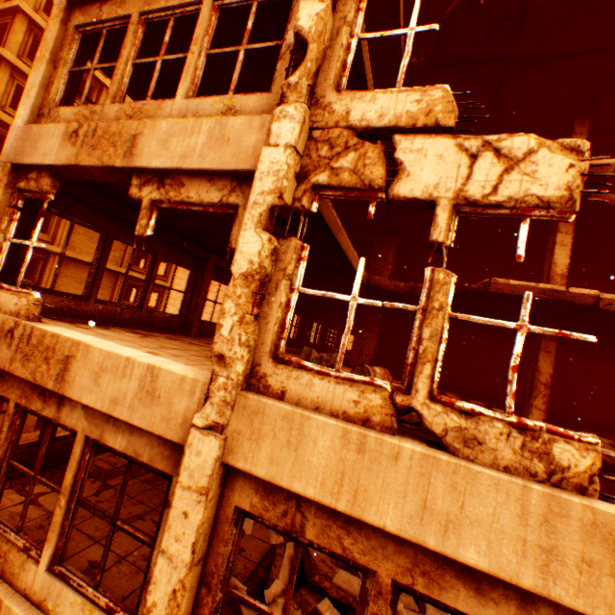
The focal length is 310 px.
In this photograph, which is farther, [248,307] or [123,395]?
[123,395]

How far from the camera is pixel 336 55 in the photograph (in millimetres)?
3455

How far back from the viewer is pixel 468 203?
279 cm

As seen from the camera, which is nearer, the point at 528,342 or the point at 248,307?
the point at 248,307

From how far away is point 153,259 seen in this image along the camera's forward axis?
25.9 ft

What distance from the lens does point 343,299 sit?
10.1ft

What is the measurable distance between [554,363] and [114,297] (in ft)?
94.9

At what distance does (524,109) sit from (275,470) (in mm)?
11807

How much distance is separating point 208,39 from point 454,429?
5631 mm

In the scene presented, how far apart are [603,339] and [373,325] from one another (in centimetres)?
711

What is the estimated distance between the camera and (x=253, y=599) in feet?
9.39

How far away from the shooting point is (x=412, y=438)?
2699mm

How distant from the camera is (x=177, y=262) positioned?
8.66 meters

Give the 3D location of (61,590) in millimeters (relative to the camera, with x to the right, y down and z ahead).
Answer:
(-2752, 3160, 3434)

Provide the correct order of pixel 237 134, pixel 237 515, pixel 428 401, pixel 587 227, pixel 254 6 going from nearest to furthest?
pixel 428 401, pixel 237 515, pixel 237 134, pixel 254 6, pixel 587 227

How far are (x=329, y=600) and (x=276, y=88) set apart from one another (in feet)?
23.2

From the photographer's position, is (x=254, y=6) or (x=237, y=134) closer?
(x=237, y=134)

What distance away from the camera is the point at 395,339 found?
17.0 metres

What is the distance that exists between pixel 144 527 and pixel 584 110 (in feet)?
47.8

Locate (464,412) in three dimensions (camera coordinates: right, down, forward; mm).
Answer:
(1308, 876, 2561)

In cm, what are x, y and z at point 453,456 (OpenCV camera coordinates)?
(114, 117, 241)

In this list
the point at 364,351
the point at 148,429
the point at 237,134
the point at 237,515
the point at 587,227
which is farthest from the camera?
the point at 364,351

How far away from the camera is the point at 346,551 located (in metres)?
2.60
